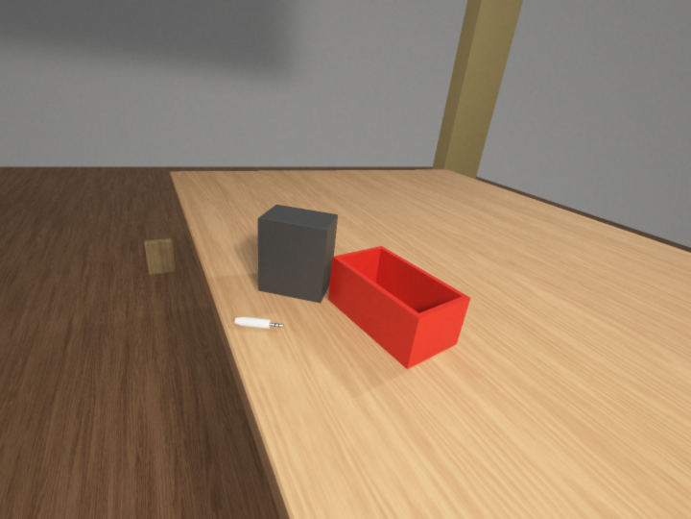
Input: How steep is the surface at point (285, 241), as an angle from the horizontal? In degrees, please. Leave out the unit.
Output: 90
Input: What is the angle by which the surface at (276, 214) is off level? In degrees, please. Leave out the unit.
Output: 0
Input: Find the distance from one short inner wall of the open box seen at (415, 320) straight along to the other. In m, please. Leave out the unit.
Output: 0.117
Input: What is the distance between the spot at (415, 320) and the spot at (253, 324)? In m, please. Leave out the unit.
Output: 0.154
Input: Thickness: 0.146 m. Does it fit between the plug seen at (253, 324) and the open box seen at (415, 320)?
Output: No.
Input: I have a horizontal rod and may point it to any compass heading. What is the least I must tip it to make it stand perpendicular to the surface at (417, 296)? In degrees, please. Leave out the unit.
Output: 0
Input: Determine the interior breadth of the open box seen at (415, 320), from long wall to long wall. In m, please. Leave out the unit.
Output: 0.060
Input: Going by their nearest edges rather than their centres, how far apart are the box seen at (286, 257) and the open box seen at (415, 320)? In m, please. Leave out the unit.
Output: 0.006
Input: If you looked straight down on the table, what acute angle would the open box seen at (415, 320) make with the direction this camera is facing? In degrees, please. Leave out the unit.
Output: 39
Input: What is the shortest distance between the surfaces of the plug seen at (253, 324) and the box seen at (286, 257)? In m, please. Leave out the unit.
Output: 0.055
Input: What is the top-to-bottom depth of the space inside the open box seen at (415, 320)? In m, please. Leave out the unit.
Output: 0.050
